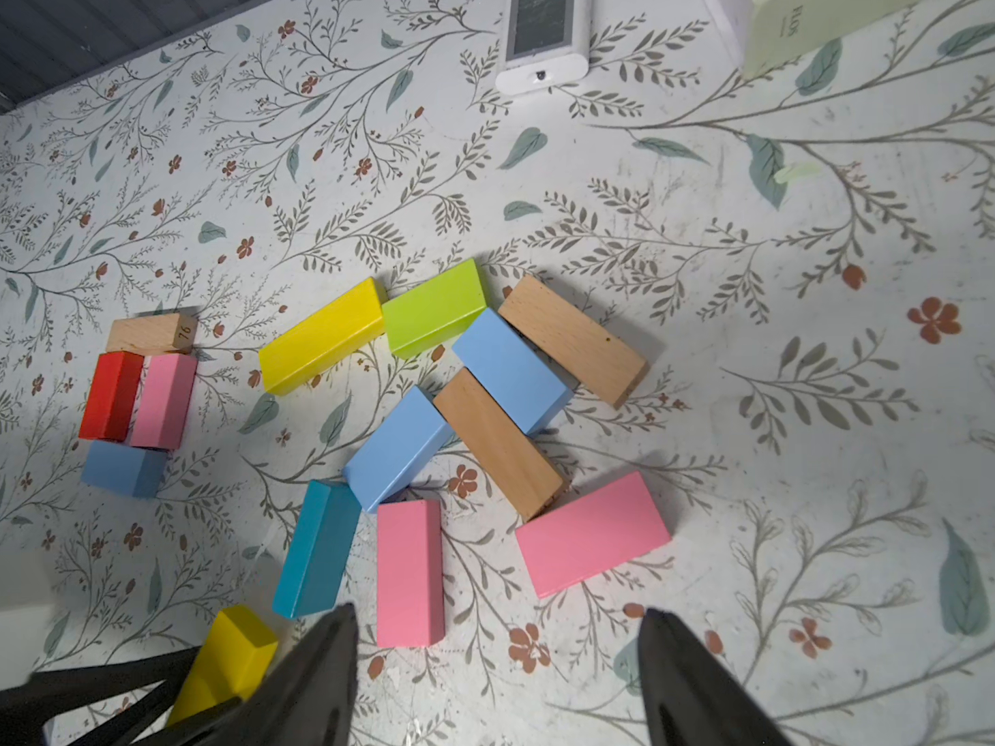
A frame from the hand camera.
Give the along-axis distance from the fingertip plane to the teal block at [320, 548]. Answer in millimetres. about 106 millimetres
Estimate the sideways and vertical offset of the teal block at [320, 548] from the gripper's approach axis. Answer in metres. 0.093 metres left, then 0.086 metres down
